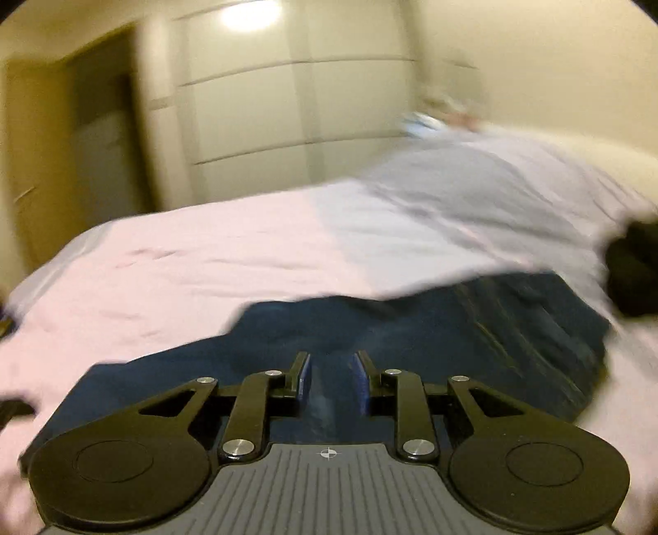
Please report the distance between the lens and pixel (585, 247). In centimetres, please. Answer in JSON.
Answer: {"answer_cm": 41.1}
Please report the distance between the lens and pixel (191, 349). In centimetres, please. Answer in JSON.
Answer: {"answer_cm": 30.2}
How much distance separates the camera from pixel (276, 332)? In centimetres, please. Answer in JSON.
Answer: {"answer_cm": 31.5}
How much greater is the camera distance to pixel (119, 157) than to pixel (209, 497)? In centimetres, please. Answer in JSON.
Answer: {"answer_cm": 225.9}
Along the viewing direction, how far away is pixel (309, 205)? In centimetres, please. Answer in JSON.
Answer: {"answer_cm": 89.2}
